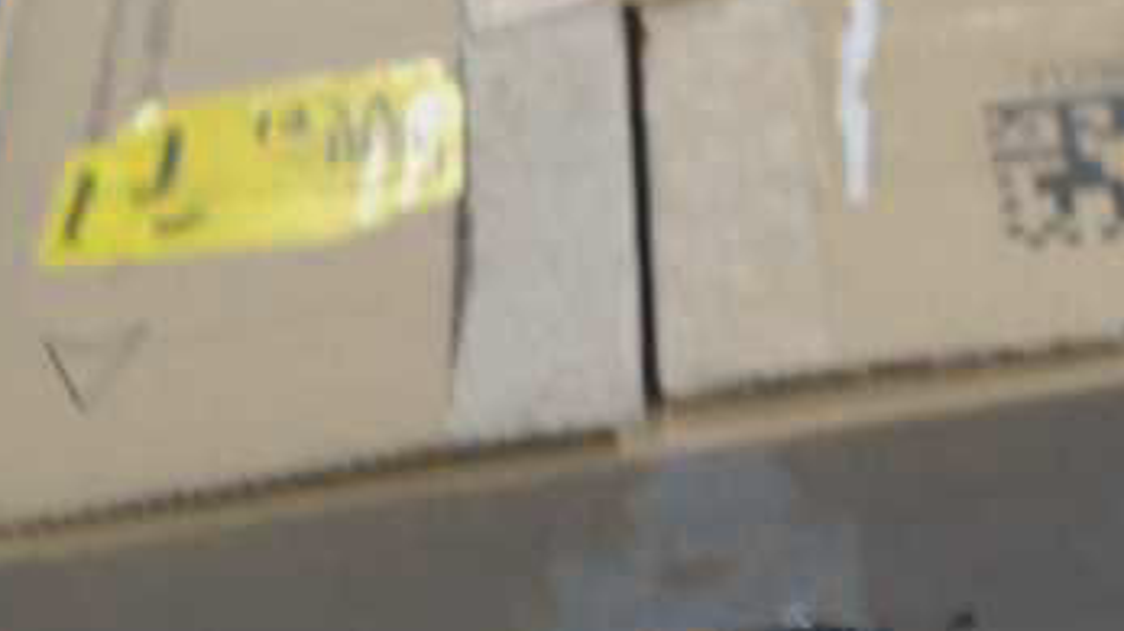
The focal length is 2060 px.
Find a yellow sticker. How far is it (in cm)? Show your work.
Pixel: (306, 160)
Endpoints: (57, 202), (461, 138)
Span in the image = √((461 − 57)² + (202 − 138)²) = 409 px
Real span ≈ 5.8 cm
Distance from the camera = focal length × real span ÷ span in the image = 2060 × 5.8 ÷ 409 = 29.2 cm
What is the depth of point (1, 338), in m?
0.278
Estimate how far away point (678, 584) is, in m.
0.282
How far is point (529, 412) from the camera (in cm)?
26.1
